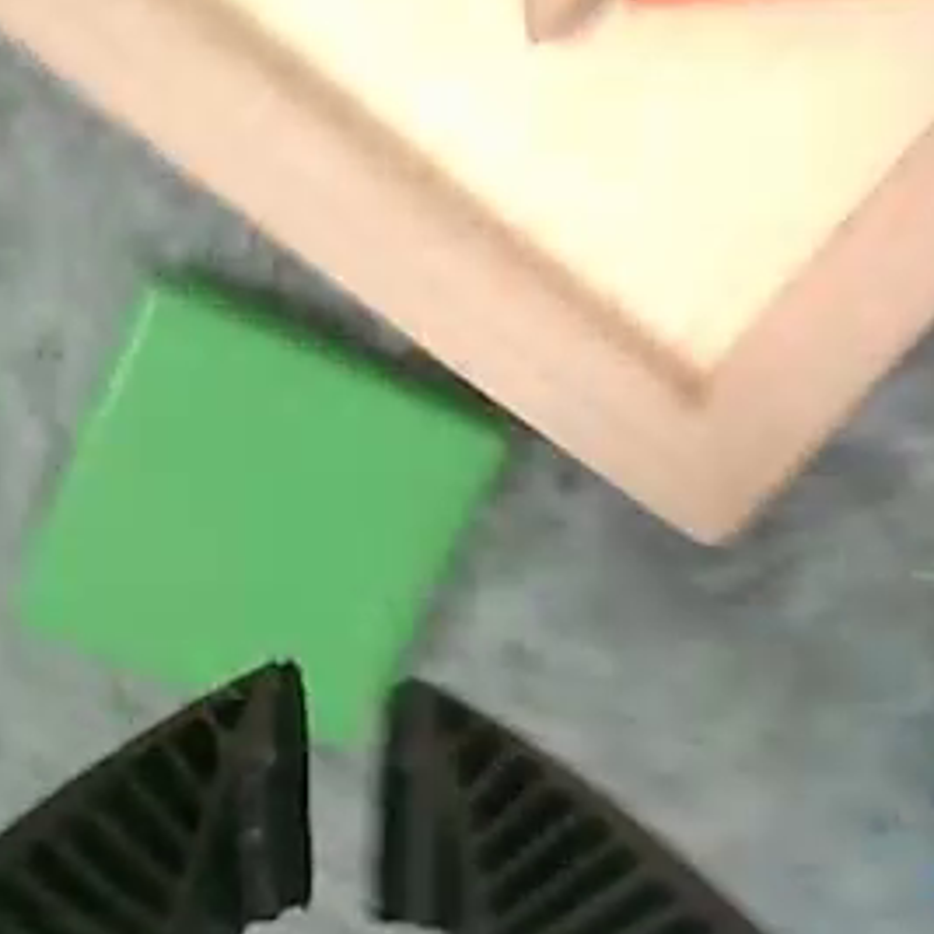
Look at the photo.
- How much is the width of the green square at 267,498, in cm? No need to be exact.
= 4
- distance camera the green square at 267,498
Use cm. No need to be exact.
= 15
